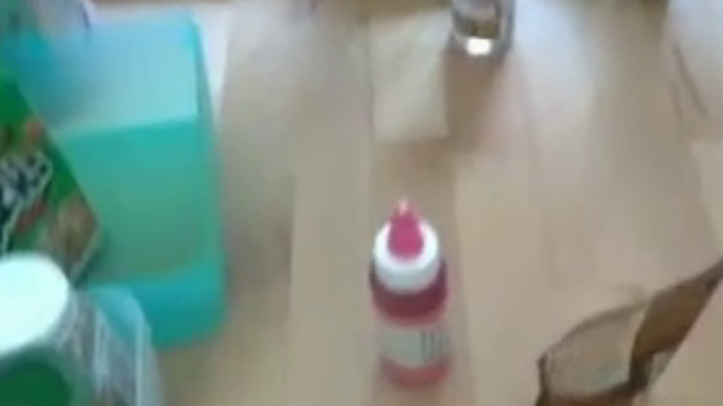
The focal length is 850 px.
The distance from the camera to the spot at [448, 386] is 411 mm.
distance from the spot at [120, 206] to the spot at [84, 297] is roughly 149 mm
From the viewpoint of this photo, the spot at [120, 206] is 501 mm away.
